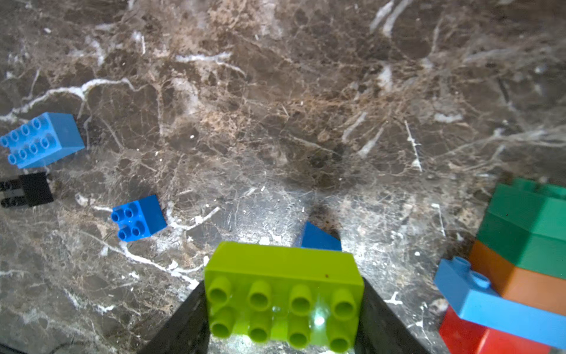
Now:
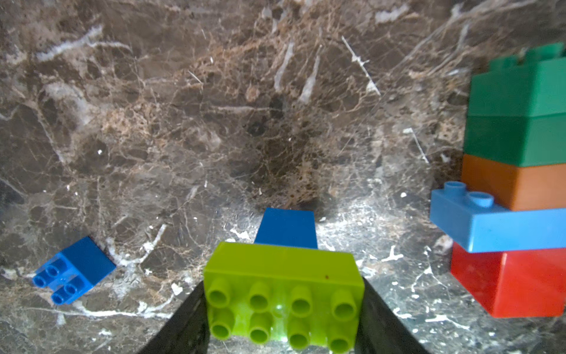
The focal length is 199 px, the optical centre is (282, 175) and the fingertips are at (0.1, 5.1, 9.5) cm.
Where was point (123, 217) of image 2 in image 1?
[189, 190]
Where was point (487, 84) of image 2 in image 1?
[507, 195]
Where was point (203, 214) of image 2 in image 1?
[252, 210]
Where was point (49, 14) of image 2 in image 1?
[197, 33]
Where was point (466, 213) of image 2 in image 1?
[465, 286]
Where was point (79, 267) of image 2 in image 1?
[146, 217]
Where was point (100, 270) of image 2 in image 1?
[157, 225]
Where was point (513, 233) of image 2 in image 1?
[499, 316]
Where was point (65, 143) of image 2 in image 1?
[169, 121]
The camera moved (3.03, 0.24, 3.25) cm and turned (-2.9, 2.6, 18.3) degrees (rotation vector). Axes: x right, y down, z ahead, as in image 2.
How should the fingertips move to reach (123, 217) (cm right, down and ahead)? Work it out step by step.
Same point in image 1: (189, 190)
Lens distortion: small
Corrected for the turn = (189, 190) rotated by (2.9, -2.6, -18.3) degrees = (187, 211)
Shift in x = 187 − 123 = 64 px
Pixels from centre = 187 − 282 = -95 px
Depth = (focal length × move right − pixels from centre × move ahead) / shift = (199 × 3.03 − (-95) × 3.25) / 64 = (602.97 − (-308.75)) / 64 = 911.72 / 64 = 14.2 cm
Right of the camera ≈ -11.4 cm
Down from the camera ≈ 2.8 cm
From the fingertips = (right, down, depth) − fingertips = (-11.4, 2.8, 14.2) − (0.1, 5.1, 9.5) = (-11.5, -2.3, 4.7) cm
Is that point where the fingertips would close? no
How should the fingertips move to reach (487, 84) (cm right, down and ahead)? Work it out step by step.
Same point in image 1: (507, 195)
Lens distortion: small, but non-square pixels can throw off triangulation
Estimated depth ≈ 9.6 cm
Right of the camera ≈ 9.9 cm
Down from the camera ≈ -4.1 cm
From the fingertips = (right, down, depth) − fingertips = (9.9, -4.1, 9.6) − (0.1, 5.1, 9.5) = (9.8, -9.2, 0.1) cm
Is that point where the fingertips would close? no
